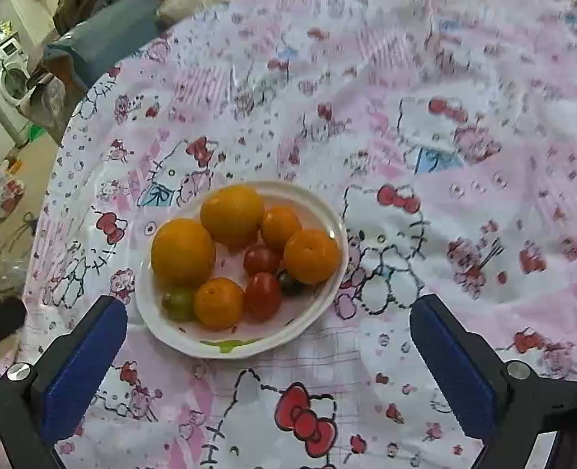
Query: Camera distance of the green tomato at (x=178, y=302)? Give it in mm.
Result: 285 mm
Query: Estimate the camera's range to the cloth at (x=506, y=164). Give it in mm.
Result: 288 mm
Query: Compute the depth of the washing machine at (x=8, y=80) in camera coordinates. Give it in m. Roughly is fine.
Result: 1.80 m
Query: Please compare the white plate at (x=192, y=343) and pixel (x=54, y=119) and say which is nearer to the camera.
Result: The white plate at (x=192, y=343)
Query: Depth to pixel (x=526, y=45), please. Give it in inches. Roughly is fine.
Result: 16 in
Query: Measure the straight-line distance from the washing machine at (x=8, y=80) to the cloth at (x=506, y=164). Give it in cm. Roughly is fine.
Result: 300 cm
